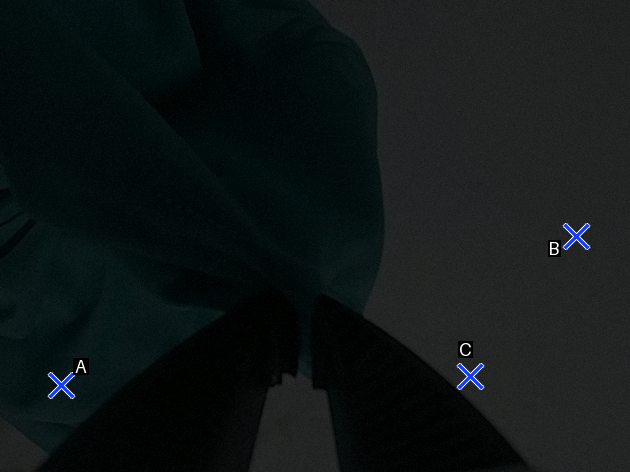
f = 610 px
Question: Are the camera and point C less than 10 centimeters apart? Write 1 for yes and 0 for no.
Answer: 0

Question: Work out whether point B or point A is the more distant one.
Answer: Point B.

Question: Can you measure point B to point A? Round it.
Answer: ~25 centimeters.

